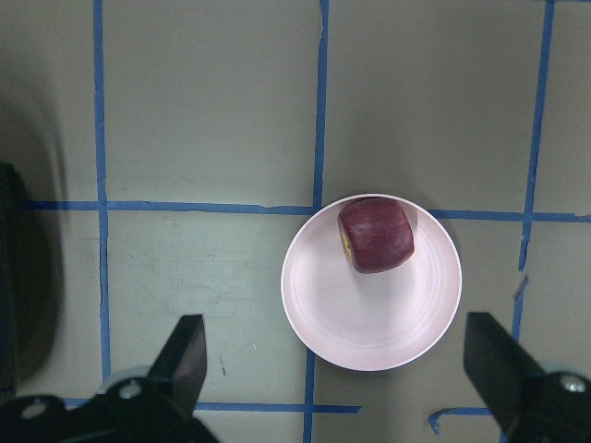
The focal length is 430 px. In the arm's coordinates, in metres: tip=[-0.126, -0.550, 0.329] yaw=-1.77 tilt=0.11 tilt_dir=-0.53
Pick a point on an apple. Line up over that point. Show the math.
Apple: at (374, 226)
Where the gripper would land: (310, 226)
Gap right in the image: about 0.061 m
Gap up in the image: about 0.005 m
Image right, in the arm's axes = (cos(yaw), sin(yaw)) = (cos(-1.77), sin(-1.77)) = (-0.198, -0.980)
Image up, in the arm's axes = (-sin(yaw), cos(yaw)) = (0.980, -0.198)
Move = gap right * image right + gap up * image up = 0.061 * (-0.198, -0.980) + 0.005 * (0.980, -0.198) = (-0.007, -0.061) m
Target = tip + move = (-0.126, -0.550) + (-0.007, -0.061) = (-0.133, -0.611) m
Distance to move = sqrt((-0.007)^2 + (-0.061)^2) = 0.061 m
Lined up to begin with (within 0.02 m)? 0.061 >= 0.02, so no
